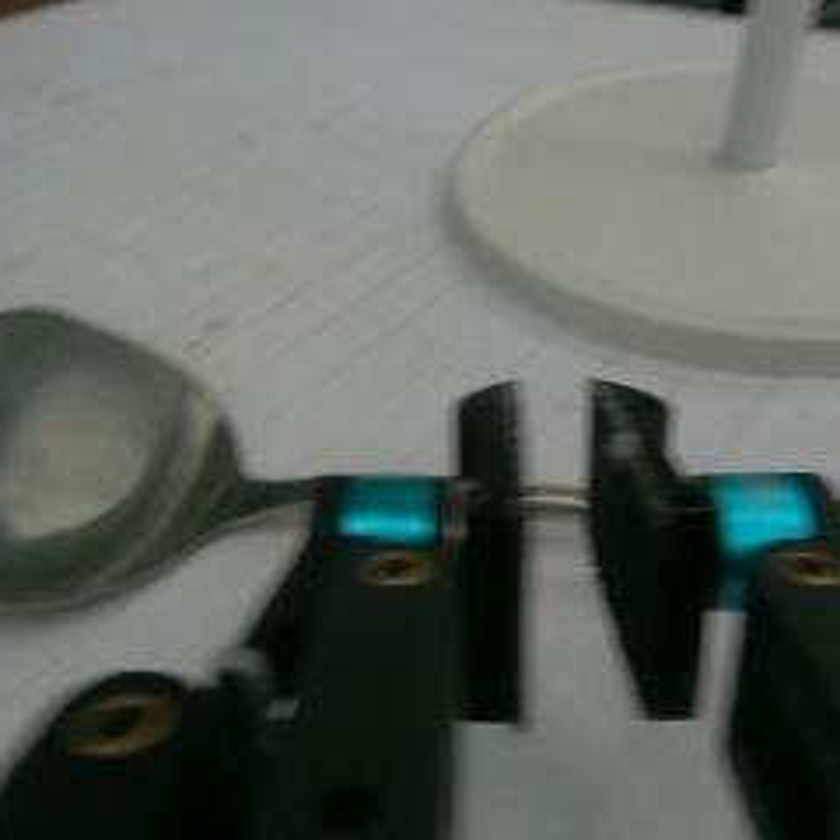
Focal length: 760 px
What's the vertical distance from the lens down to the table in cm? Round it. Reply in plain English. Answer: It's 13 cm up.
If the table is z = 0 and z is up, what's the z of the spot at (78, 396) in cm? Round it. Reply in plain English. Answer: Its height is 2 cm.
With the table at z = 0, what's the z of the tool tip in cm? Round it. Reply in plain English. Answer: The drop is 5 cm.
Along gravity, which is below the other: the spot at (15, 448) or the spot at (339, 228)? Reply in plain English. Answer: The spot at (339, 228) is lower.
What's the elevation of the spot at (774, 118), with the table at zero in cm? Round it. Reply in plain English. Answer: Its height is 3 cm.
